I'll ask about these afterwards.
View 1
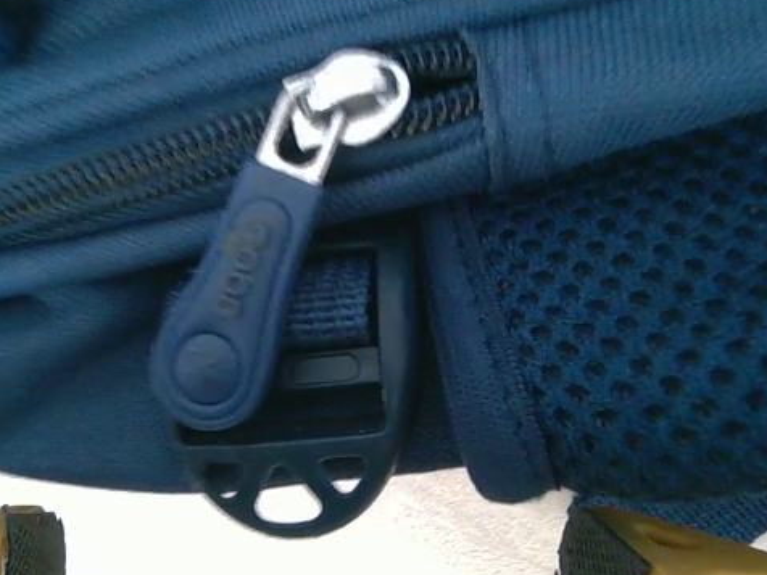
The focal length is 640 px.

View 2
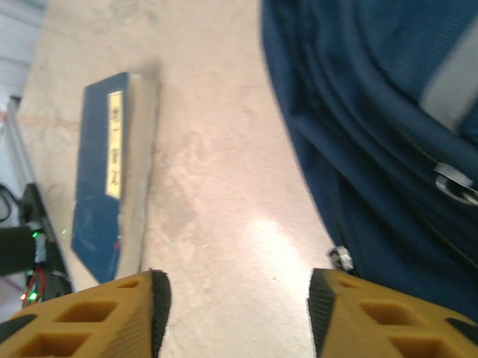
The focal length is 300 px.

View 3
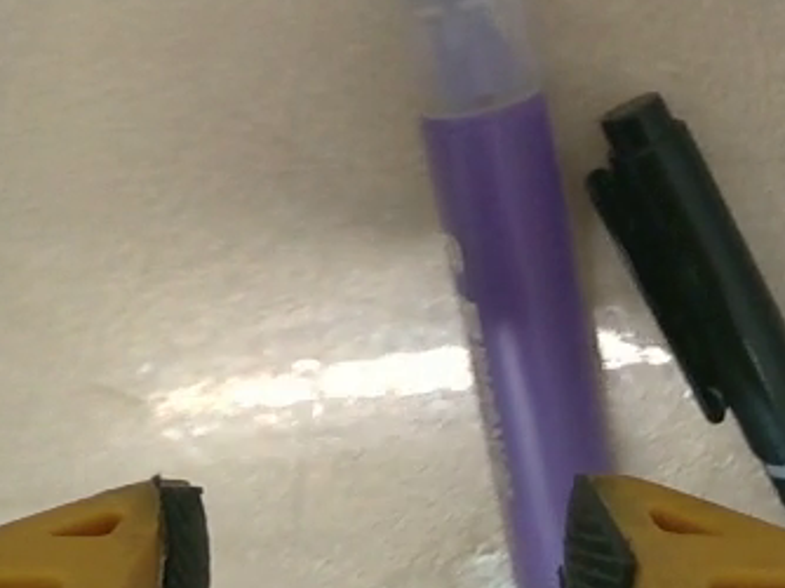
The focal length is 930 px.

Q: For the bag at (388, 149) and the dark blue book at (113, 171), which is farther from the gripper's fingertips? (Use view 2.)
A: dark blue book
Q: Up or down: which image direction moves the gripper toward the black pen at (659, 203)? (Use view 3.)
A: up
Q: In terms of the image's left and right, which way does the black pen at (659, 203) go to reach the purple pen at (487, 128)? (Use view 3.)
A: left
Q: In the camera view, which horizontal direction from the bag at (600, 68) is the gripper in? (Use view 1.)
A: left
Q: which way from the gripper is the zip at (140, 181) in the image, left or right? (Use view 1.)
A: left
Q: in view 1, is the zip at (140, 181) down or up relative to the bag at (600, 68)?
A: down
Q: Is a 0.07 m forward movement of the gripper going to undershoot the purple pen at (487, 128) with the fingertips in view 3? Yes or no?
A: no
